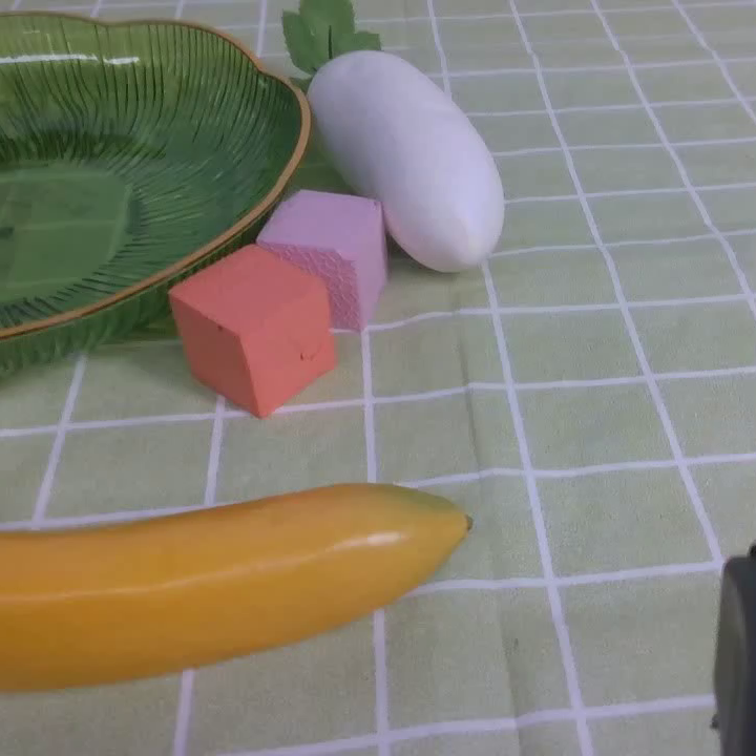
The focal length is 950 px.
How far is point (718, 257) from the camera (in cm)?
40.7
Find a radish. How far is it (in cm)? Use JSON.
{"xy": [405, 145], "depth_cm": 37.4}
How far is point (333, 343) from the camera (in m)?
0.36
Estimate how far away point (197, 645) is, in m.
0.25
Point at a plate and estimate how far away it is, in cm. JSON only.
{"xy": [50, 153], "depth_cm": 45.1}
